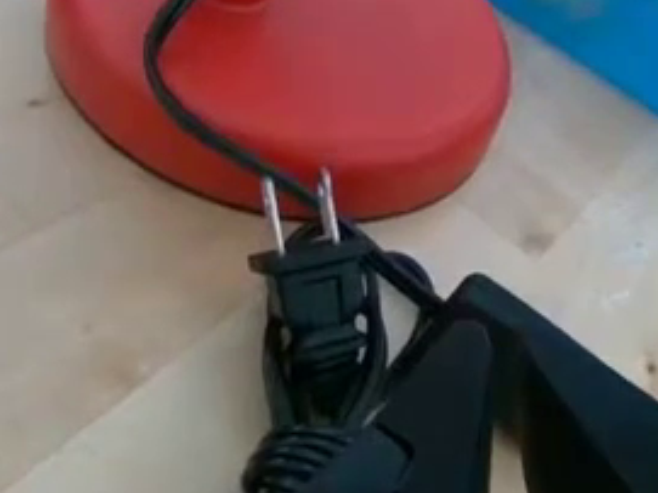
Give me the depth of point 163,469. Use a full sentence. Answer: The camera sees point 163,469 at a depth of 6.7 inches.
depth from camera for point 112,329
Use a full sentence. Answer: From the viewpoint of this photo, point 112,329 is 7.4 inches away.
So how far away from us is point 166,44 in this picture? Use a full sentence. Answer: In this image, the depth of point 166,44 is roughly 8.4 inches.
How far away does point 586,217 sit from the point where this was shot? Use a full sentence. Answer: Point 586,217 appears at a camera distance of 10.0 inches.
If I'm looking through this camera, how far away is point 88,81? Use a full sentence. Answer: The range from the camera to point 88,81 is 8.4 inches.
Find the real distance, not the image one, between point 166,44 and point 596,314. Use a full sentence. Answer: A straight line from point 166,44 to point 596,314 would be 5.7 inches long.
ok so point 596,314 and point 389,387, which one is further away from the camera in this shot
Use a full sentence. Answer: Of point 596,314 and point 389,387, the one farther from the camera is point 596,314.
